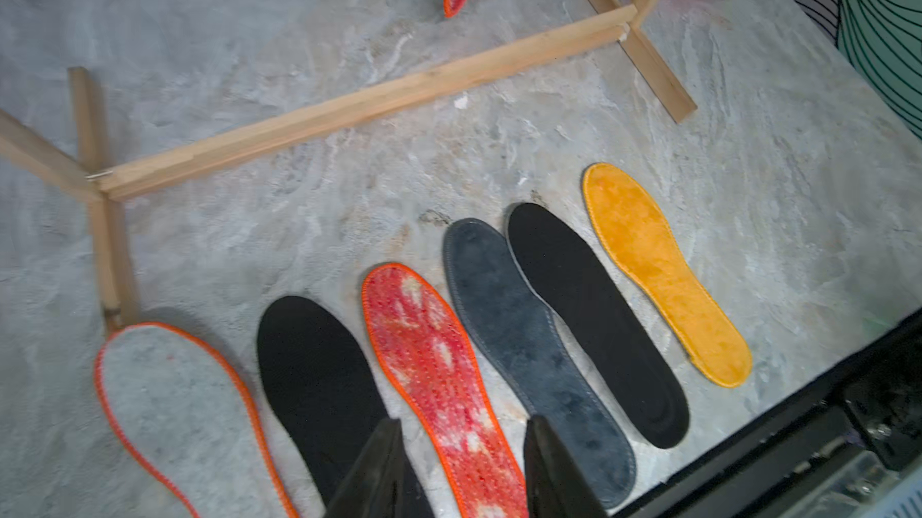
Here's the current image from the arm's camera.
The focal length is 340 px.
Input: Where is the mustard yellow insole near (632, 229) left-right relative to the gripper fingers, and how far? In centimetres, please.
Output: right by 18
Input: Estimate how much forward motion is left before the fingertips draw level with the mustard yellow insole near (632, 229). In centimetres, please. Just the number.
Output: 26
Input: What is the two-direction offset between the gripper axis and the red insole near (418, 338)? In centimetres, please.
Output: left by 4, then down by 12
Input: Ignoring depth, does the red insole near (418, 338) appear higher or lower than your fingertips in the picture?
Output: higher
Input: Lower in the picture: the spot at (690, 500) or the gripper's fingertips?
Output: the spot at (690, 500)
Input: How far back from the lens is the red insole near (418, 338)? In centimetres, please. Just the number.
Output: 30
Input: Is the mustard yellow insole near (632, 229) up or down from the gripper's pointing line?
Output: down
